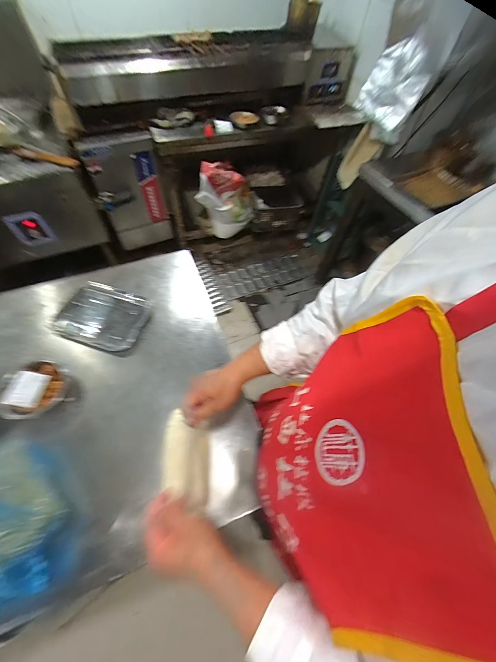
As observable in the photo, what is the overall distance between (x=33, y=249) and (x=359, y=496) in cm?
179.3

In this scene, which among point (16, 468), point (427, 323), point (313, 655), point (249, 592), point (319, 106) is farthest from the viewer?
point (319, 106)

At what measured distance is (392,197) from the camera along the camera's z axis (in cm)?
119.8

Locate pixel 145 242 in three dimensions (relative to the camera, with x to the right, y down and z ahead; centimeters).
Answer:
(-72.9, -62.6, 189.3)

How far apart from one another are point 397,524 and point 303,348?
27.1 cm

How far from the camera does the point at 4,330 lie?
29.97 inches

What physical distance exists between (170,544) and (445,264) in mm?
426

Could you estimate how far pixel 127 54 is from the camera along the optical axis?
4.058 ft

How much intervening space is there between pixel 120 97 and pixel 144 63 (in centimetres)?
19.2

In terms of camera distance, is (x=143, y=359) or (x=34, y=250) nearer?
(x=143, y=359)

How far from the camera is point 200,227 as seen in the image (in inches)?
76.94

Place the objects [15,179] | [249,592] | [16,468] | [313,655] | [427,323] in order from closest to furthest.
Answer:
[427,323] → [313,655] → [249,592] → [16,468] → [15,179]

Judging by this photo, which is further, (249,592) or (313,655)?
(249,592)

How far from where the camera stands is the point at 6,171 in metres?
1.16

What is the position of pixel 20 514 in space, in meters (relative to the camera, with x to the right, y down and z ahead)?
(-0.389, 0.314, 0.456)

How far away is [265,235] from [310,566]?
78.46 inches

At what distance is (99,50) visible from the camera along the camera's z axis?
3.808 ft

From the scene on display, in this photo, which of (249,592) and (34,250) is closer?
(249,592)

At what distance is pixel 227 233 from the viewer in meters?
1.89

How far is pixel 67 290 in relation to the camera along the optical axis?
843 mm

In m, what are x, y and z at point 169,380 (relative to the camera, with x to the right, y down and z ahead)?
(-0.199, 0.126, 0.676)

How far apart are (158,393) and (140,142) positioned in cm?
138.0

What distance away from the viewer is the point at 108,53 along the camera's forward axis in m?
1.19
